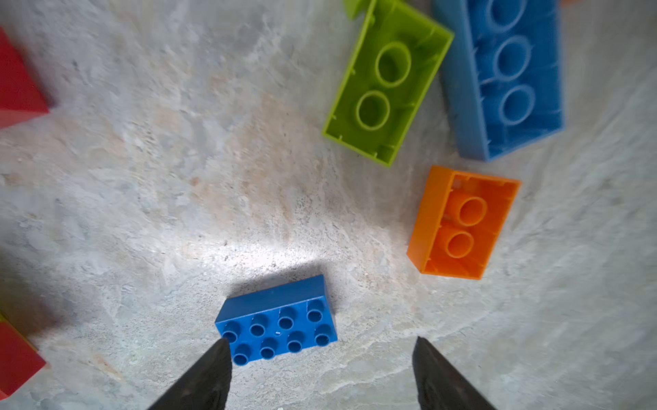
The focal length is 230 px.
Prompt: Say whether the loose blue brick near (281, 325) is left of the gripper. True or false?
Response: True.

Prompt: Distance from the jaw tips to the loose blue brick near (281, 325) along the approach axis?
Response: Approx. 1.0 in.

